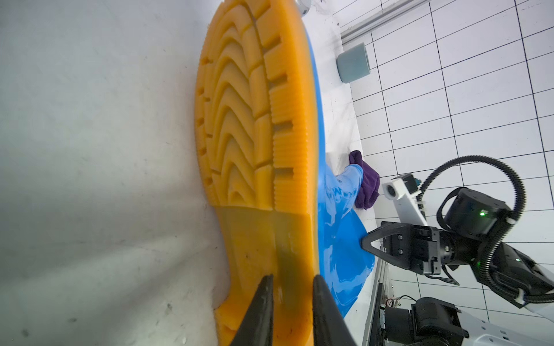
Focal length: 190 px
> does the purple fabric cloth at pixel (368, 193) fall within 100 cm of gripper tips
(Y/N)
Y
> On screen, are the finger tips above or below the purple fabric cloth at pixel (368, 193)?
below
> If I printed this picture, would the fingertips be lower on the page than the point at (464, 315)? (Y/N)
N
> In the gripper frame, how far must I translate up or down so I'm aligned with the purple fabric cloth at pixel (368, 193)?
down: 16.4 cm
